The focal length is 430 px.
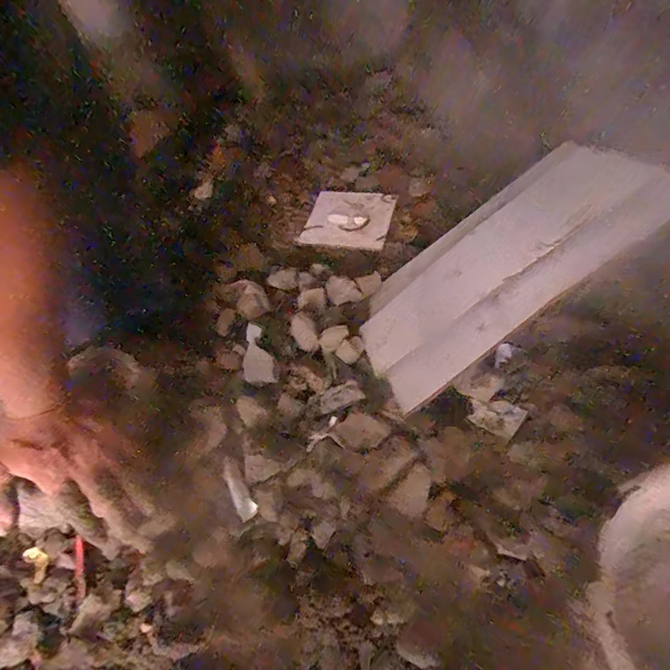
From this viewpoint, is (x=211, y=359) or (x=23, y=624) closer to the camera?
(x=23, y=624)

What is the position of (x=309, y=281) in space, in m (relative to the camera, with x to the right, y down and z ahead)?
(-0.045, -0.094, 0.750)

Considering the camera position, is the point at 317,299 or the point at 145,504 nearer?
the point at 145,504

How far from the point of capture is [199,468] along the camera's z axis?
1.618 feet

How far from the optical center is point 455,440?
0.522 metres

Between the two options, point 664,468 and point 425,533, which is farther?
point 425,533

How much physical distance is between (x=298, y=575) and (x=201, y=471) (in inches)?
6.20

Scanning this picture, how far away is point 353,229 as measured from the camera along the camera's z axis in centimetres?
82.9

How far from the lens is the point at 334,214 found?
0.872 metres

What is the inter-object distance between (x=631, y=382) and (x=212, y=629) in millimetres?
555

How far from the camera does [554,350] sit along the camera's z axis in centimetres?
59.4

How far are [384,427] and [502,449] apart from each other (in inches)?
5.77

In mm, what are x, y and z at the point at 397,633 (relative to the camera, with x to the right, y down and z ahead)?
(59, 282, 402)

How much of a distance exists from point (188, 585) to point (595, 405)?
519 mm

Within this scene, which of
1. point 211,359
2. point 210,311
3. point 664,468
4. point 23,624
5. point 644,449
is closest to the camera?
point 664,468

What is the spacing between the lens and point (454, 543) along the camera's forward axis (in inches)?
17.20

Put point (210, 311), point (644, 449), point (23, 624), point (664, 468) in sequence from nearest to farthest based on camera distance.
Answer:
point (664, 468) → point (23, 624) → point (644, 449) → point (210, 311)

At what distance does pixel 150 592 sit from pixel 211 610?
0.064 meters

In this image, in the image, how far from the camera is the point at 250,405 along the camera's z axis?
1.847ft

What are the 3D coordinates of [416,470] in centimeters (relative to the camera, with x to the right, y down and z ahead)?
(9.2, 15.3, 48.2)

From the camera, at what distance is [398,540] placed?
1.474 feet

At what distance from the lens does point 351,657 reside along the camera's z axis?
392 millimetres

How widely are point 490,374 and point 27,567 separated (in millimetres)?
588
